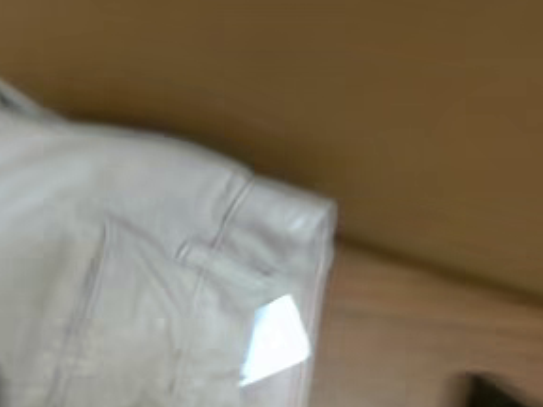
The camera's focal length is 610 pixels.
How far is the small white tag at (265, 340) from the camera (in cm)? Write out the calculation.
True span ≈ 3.4 cm
Edges: (254, 314), (278, 370)
Apparent span = √((278 − 254)² + (370 − 314)²) = 61 px
Depth = focal length × true span ÷ apparent span = 610 × 3.4 ÷ 61 = 34.0 cm
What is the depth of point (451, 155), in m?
0.29
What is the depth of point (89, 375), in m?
0.29
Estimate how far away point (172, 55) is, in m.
0.28
